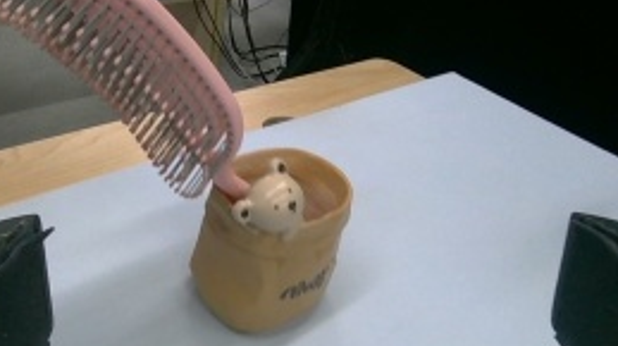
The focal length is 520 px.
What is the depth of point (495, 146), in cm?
49.7
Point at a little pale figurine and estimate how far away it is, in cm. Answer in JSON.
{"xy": [268, 211], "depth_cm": 23.1}
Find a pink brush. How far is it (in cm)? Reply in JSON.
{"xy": [72, 3], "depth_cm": 17.7}
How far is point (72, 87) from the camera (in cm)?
172.5
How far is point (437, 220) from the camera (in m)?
0.398
